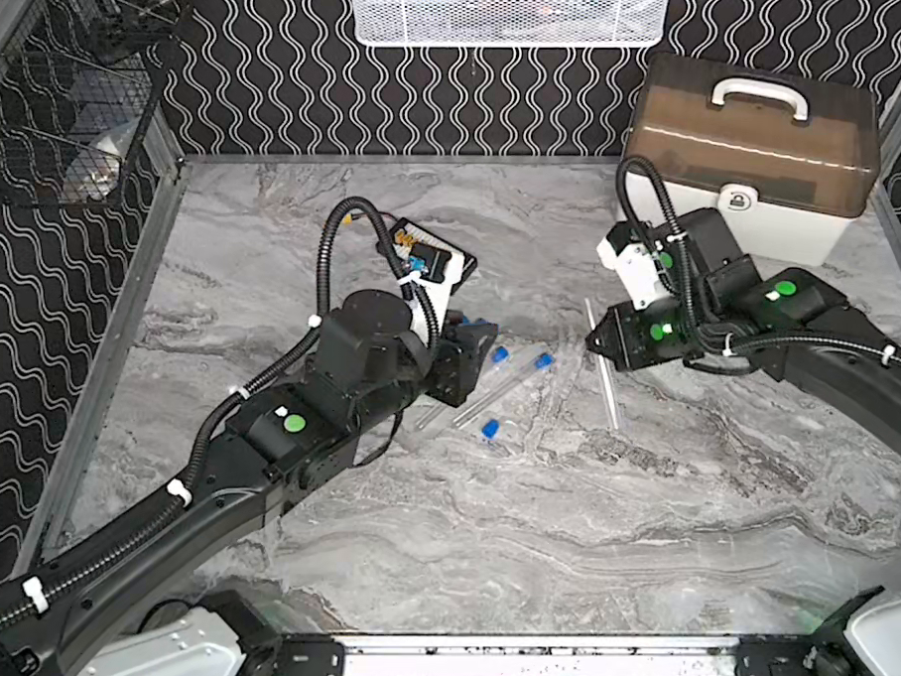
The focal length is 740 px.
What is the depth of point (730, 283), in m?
0.632
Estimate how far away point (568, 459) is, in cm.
91.2
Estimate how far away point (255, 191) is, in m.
1.196
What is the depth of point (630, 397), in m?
0.968
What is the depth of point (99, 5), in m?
0.992
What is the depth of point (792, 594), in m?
0.818
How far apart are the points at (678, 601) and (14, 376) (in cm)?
80.1
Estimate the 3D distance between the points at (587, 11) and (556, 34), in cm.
8.3
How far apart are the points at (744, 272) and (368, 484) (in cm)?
52.0
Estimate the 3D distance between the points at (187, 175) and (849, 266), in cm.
106.1
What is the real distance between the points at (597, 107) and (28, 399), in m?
0.893
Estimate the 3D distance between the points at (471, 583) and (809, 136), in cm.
70.3
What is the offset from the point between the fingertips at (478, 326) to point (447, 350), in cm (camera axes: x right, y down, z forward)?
-2.8, 1.0, -10.4
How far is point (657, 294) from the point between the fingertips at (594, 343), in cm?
11.7
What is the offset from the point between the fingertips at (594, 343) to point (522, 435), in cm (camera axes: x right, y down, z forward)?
-7.5, 13.1, 11.1
